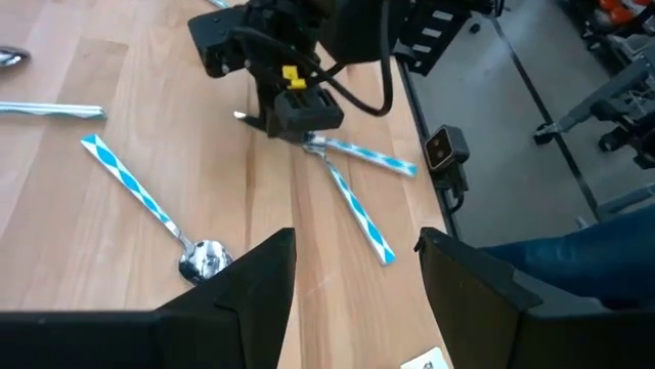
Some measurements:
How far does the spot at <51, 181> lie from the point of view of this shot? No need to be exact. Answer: 29 cm
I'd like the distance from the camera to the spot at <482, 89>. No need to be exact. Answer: 192 cm
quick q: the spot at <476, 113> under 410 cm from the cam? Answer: yes
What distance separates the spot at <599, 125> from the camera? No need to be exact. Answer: 210 cm
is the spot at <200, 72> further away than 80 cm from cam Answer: no
